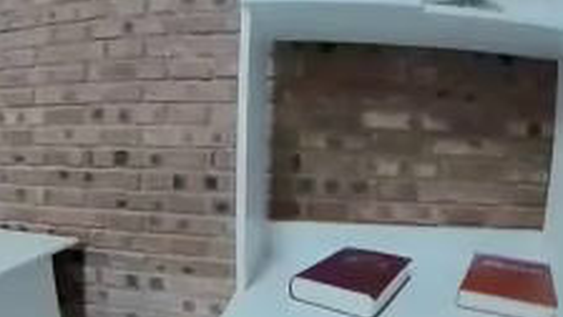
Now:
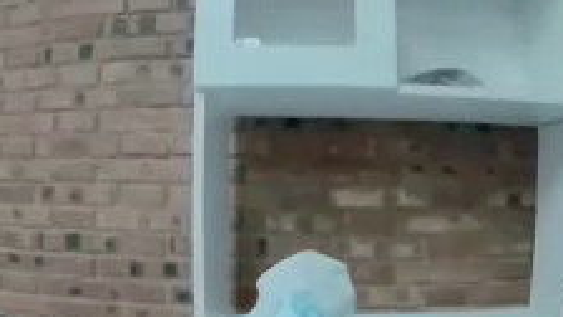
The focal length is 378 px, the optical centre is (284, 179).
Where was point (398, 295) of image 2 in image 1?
[420, 212]
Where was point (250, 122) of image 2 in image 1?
[287, 46]
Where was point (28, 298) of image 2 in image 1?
[77, 211]
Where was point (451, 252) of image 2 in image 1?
[471, 175]
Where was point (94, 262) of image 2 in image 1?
[140, 177]
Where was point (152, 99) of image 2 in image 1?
[196, 26]
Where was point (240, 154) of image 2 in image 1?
[277, 77]
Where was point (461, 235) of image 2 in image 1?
[481, 160]
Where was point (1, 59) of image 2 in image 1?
out of view
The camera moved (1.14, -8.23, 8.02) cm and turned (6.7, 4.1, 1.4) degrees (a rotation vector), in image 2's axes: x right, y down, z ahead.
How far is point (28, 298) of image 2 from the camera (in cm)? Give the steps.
In image 1: (77, 211)
Lens distortion: too large to triangulate
Estimated depth ≈ 82.7 cm
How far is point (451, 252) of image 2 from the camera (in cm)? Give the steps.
In image 1: (471, 175)
Lens distortion: too large to triangulate
Estimated depth ≈ 81.6 cm
